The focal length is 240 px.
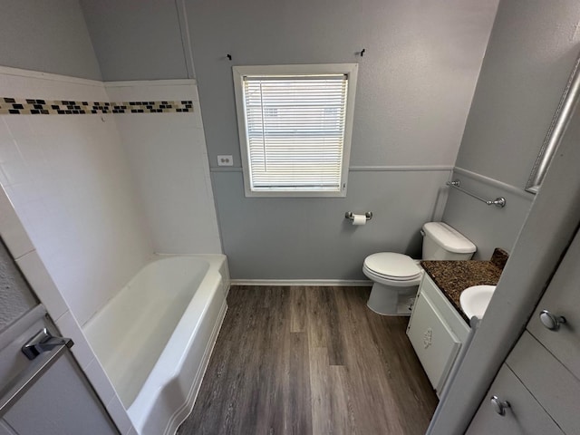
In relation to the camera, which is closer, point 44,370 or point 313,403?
point 44,370

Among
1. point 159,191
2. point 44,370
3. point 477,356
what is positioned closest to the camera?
point 44,370

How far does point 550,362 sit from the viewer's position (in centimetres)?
53

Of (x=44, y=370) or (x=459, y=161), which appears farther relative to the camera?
(x=459, y=161)

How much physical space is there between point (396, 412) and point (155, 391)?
1266 mm

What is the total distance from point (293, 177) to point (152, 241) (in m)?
1.40

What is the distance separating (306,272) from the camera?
7.43 ft

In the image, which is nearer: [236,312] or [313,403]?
[313,403]

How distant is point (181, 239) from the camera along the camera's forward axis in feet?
7.02

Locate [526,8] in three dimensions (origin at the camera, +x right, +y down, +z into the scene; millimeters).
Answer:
(1246, -1099, 1254)

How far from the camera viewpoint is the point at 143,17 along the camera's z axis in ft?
4.95

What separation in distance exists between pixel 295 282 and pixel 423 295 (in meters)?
1.15

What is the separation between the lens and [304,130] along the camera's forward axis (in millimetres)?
1765

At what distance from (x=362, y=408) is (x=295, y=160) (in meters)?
1.64

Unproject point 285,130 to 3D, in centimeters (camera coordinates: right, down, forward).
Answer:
(-4, -64, 177)

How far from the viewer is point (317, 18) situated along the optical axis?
4.92ft

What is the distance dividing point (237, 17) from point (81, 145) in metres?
1.26

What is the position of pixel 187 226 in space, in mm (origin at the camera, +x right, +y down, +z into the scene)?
(-901, 75, 2088)

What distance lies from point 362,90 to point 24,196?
2007mm

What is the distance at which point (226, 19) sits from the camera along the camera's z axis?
1510 millimetres

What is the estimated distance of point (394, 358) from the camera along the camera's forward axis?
160cm

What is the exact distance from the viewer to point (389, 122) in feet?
5.64

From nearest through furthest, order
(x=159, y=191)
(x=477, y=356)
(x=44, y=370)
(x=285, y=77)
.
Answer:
(x=44, y=370) → (x=477, y=356) → (x=285, y=77) → (x=159, y=191)
